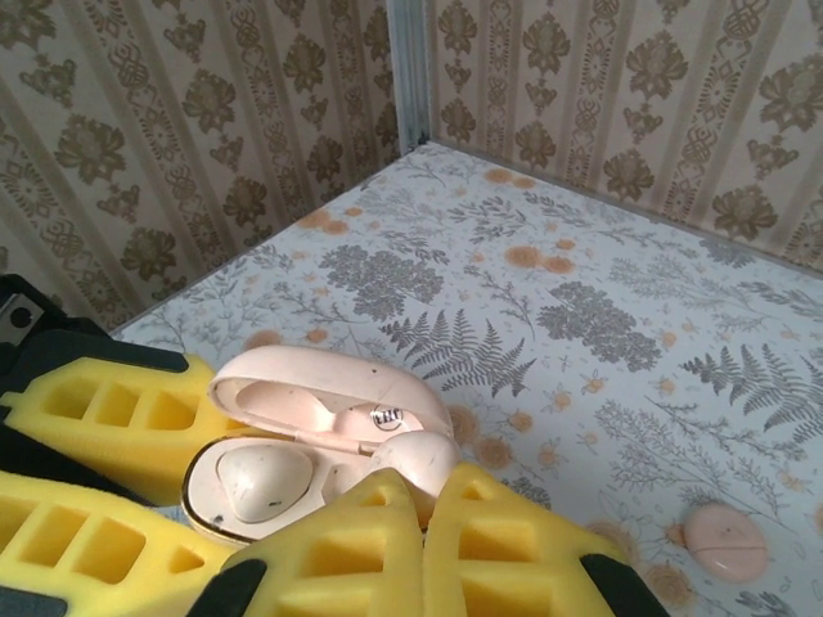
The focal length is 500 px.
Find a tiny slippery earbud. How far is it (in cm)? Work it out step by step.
Position in the image: (264, 478)
Endpoints: (227, 494), (310, 460)
Apparent size = sqrt((310 - 227)^2 + (494 - 460)^2) = 90 px
Real size ≈ 1.7 cm
Distance from the camera = focal length * real size / apparent size = 500 * 1.7 / 90 = 9.4 cm
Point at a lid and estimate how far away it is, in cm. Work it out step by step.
Position in the image: (327, 399)
Endpoints: (215, 376), (450, 423)
Apparent size = sqrt((450 - 215)^2 + (423 - 376)^2) = 240 px
Real size ≈ 5.1 cm
Distance from the camera = focal length * real size / apparent size = 500 * 5.1 / 240 = 10.6 cm
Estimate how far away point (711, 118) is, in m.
0.551
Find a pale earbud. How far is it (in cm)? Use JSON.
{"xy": [425, 456], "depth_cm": 8.8}
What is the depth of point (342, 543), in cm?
7.1
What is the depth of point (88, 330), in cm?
15.9
